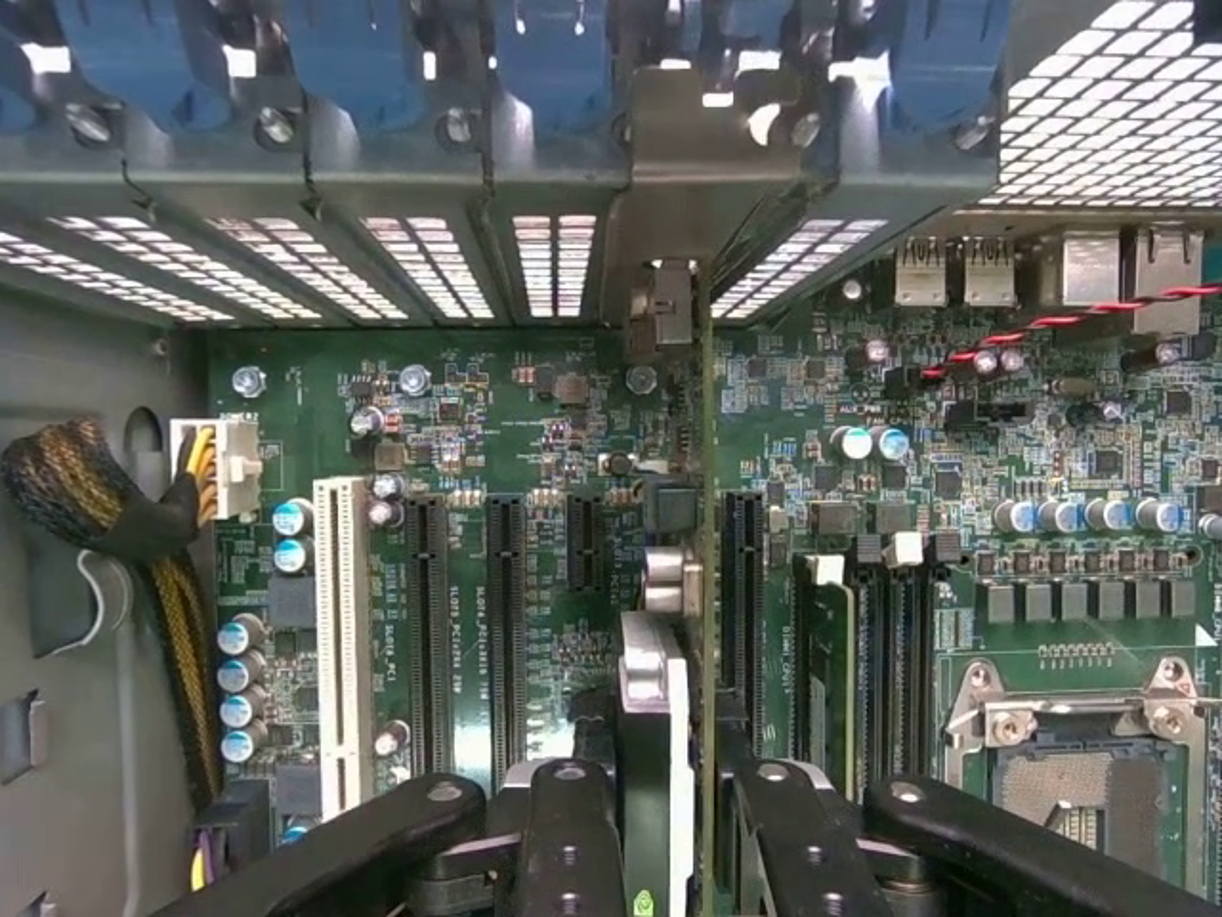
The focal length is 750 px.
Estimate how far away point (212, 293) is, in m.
0.147
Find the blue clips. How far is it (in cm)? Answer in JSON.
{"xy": [554, 58], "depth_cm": 7.6}
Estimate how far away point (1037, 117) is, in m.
0.119
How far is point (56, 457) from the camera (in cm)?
12.5
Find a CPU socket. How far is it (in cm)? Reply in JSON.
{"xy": [1070, 765], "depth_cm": 20.6}
